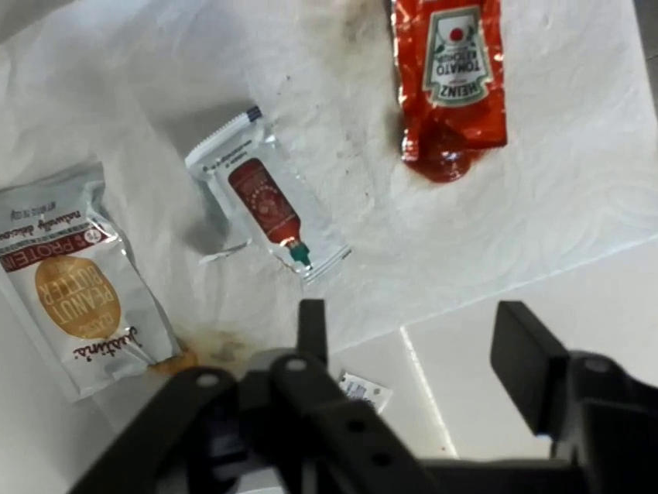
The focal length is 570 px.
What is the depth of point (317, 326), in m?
0.145
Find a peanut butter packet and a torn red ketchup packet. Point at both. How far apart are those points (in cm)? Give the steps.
Peanut butter packet: pixel (77, 297), depth ≈ 25.7 cm
Torn red ketchup packet: pixel (455, 69), depth ≈ 21.6 cm
Difference across the image ≈ 18.3 cm
Depth difference = 25.7 - 21.6 = 4.1 cm
Distance = √(difference across the image² + depth difference²) = √(18.3² + 4.1²) = 18.8 cm
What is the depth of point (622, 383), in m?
0.118
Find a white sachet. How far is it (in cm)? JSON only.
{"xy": [278, 201], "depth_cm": 23.2}
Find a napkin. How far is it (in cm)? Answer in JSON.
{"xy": [549, 193], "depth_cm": 23.2}
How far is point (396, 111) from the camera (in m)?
0.224
